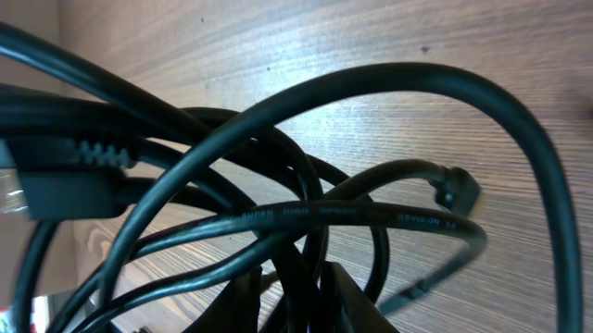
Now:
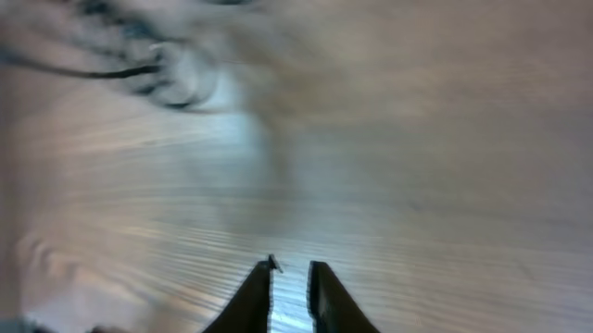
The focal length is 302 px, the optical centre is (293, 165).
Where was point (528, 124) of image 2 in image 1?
out of view
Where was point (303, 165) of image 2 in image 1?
[419, 236]
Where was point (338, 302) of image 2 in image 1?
on the gripper
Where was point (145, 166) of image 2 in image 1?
hidden
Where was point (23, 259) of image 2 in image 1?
[80, 238]
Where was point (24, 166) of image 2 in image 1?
hidden
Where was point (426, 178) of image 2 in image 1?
out of view
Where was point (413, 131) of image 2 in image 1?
out of view
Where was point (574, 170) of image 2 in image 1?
out of view
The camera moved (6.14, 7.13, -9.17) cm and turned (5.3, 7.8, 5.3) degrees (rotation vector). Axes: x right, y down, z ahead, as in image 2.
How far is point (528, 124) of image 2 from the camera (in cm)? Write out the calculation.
Match in image 1: out of view, so can't triangulate
Estimated depth ~ 23.1 cm
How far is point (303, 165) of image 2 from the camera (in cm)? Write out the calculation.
Match in image 1: (419, 236)
Lens distortion: small
Corrected for the turn = (419, 236) rotated by (-5.3, -7.8, -5.3) degrees = (382, 252)
Disparity in y = 252 - 165 = 87 px
Pixels from centre = 252 - 165 = 87 px
Depth = (focal length * move down - pixels from centre * move ahead) / disparity = (302 * 7.13 - 87 * (-9.17)) / 87 = (2153.26 - (-797.79)) / 87 = 2951.05 / 87 = 33.9 cm
